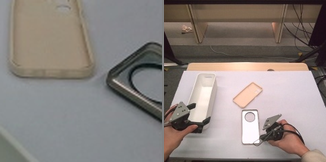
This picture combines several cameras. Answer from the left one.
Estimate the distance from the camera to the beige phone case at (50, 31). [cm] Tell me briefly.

36.0 cm, roughly.

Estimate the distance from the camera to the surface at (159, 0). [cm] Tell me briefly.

44.3 cm, roughly.

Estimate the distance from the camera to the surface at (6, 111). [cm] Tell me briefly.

26.3 cm, roughly.

